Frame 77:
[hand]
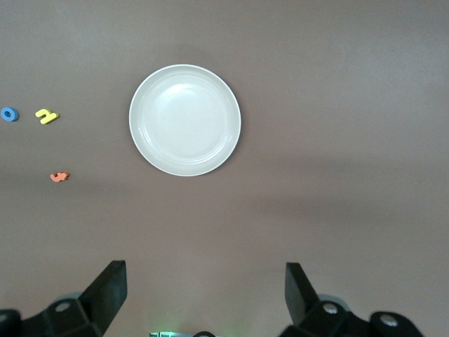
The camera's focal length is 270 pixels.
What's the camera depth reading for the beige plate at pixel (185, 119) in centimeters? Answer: 50.0 centimeters
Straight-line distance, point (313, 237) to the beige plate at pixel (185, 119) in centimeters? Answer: 35.8 centimeters
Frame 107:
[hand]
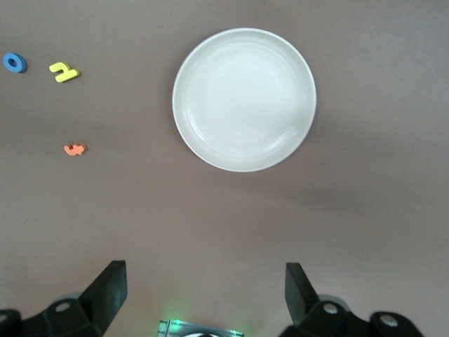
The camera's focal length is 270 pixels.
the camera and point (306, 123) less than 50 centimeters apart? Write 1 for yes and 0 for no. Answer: 1
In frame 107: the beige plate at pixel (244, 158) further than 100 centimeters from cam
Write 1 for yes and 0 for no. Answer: 0
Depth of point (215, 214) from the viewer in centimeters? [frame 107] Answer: 48.2 centimeters
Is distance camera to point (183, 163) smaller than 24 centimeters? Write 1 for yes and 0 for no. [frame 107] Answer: 0
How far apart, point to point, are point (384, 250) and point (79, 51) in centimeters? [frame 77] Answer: 72.1 centimeters
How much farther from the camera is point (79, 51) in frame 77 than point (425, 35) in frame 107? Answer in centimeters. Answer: 11.5 centimeters
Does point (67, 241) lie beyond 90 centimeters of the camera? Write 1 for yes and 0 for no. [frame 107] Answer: 0
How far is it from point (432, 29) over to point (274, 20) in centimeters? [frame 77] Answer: 27.5 centimeters
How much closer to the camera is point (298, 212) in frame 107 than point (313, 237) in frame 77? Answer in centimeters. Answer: 10.0 centimeters
